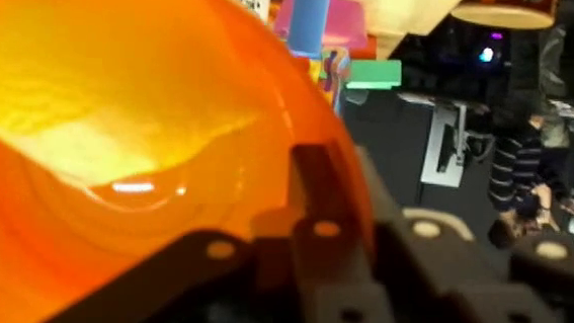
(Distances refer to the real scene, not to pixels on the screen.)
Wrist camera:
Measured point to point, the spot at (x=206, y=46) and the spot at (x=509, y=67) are five hundred three centimetres apart.
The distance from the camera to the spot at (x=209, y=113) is eighteen centimetres.
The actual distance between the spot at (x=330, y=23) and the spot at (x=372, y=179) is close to seventy-six centimetres.
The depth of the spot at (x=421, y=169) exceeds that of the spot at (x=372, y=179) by five hundred forty-five centimetres.
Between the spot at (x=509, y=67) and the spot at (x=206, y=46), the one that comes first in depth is the spot at (x=206, y=46).
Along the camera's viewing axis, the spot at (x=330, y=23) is eighty-nine centimetres out.
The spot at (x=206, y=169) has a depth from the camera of nineteen centimetres.
